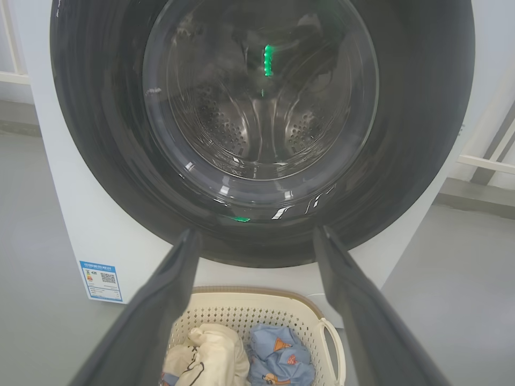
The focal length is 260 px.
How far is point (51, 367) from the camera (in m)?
0.45
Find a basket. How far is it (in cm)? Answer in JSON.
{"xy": [237, 307], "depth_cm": 51.2}
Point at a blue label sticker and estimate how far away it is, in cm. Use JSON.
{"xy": [99, 272], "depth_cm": 50.3}
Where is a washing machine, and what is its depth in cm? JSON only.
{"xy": [254, 119], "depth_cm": 39.0}
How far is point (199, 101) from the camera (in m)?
0.37
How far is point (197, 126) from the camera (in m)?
0.39
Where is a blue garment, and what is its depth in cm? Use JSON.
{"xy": [278, 351], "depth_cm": 45.8}
